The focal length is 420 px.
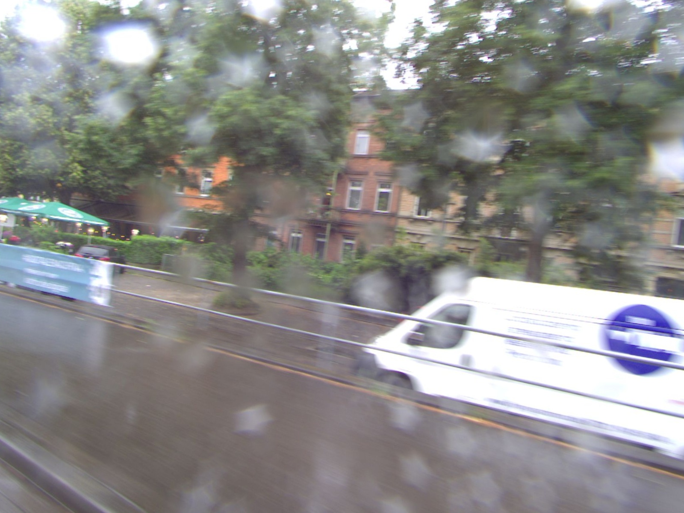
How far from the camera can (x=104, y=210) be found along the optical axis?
3729cm

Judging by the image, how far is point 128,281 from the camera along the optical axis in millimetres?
20912

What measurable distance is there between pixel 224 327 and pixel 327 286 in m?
9.20

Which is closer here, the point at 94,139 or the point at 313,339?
the point at 94,139

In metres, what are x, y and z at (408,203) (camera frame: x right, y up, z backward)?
(4.30, 3.28, -27.14)

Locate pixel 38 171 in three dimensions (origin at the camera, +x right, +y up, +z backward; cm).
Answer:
(-2035, 549, -2839)

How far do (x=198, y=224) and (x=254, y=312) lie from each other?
385 centimetres

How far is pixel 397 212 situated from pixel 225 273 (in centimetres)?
1139

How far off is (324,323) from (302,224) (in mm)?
13520

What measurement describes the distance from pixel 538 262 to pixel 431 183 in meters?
3.82

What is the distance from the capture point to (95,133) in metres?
11.9

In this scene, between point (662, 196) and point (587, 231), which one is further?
point (587, 231)

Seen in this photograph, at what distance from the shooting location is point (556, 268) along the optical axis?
2028cm

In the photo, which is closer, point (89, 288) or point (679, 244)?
point (89, 288)

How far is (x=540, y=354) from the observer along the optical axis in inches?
231

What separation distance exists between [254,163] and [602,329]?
8.91 meters

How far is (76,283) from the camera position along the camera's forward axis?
7244 millimetres

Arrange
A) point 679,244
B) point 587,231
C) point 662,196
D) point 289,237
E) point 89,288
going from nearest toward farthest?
1. point 89,288
2. point 662,196
3. point 587,231
4. point 679,244
5. point 289,237

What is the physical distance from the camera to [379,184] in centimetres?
2821

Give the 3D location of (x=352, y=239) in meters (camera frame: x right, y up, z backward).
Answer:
(0.72, 1.12, -29.60)

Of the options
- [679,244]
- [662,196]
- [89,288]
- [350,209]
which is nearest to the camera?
[89,288]

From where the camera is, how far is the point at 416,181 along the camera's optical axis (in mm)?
11618

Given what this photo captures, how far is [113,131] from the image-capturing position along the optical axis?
12.5 meters
